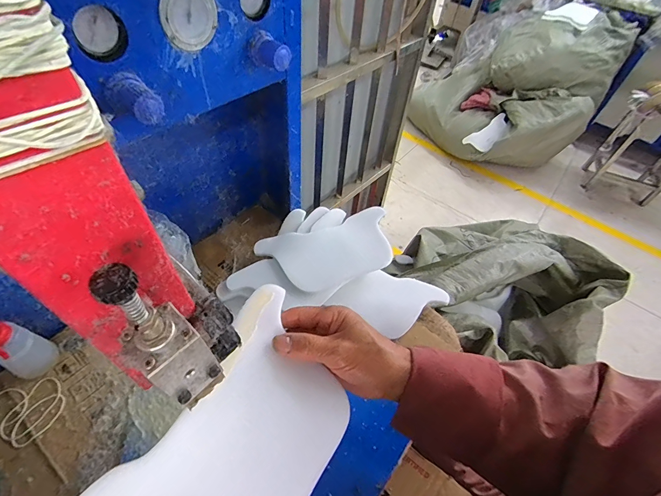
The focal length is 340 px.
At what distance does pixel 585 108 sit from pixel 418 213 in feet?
3.164

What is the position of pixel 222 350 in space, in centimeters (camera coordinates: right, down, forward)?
(-8.3, 7.9, 26.4)

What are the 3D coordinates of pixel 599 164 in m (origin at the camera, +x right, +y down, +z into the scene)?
(1.505, -0.468, 1.913)

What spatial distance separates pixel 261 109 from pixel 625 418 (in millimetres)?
604

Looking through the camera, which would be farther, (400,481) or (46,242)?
(400,481)

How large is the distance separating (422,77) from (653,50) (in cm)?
123.6

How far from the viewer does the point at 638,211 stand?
1.792 m

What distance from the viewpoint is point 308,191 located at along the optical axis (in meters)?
0.965

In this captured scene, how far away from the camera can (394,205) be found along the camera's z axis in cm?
166.6

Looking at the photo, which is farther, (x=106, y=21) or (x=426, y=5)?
(x=426, y=5)

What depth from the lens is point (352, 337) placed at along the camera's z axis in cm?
32.0

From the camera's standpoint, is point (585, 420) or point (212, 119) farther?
point (212, 119)

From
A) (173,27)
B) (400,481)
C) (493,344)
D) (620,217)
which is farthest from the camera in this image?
(620,217)

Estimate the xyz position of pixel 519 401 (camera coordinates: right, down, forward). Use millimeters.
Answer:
(176, 144, 320)

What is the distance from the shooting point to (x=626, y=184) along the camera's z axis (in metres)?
1.857

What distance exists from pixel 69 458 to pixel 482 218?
172.8cm

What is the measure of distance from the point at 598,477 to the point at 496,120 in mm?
1814

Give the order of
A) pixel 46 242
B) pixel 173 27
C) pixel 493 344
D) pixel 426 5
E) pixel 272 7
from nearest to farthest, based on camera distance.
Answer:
pixel 46 242
pixel 173 27
pixel 272 7
pixel 493 344
pixel 426 5

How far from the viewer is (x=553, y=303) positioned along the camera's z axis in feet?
2.951

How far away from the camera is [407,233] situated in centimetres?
157.3

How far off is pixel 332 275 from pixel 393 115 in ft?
2.234

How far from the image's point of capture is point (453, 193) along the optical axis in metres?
1.784

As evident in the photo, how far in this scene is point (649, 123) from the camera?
5.372ft
